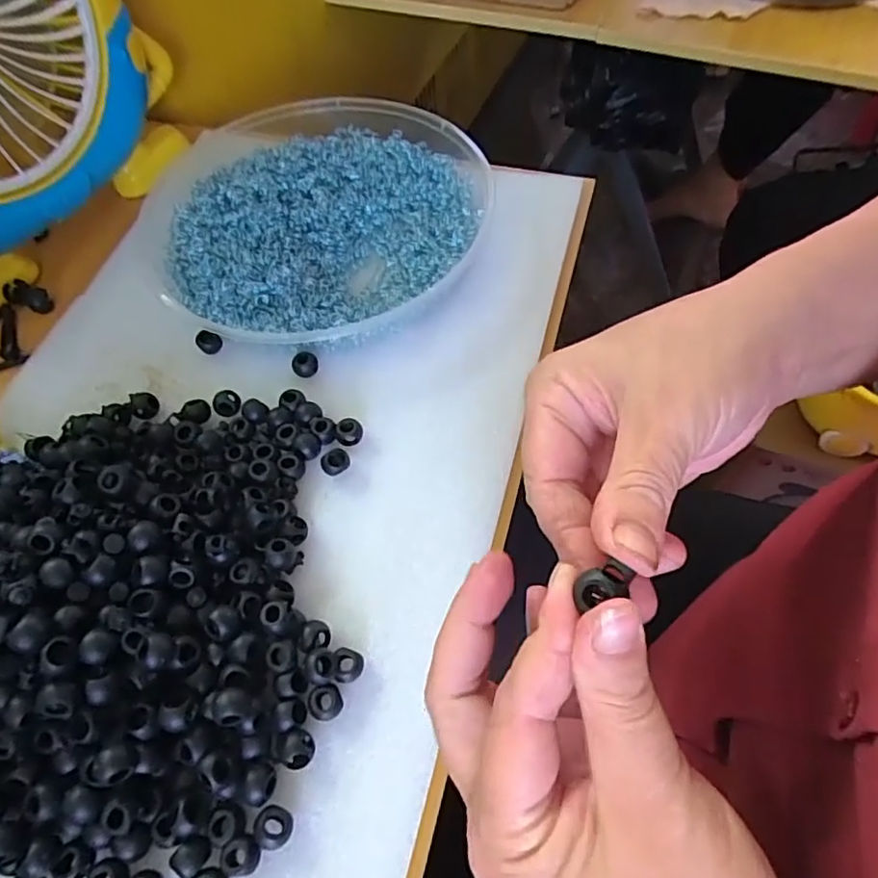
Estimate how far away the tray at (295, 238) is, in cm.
42.0
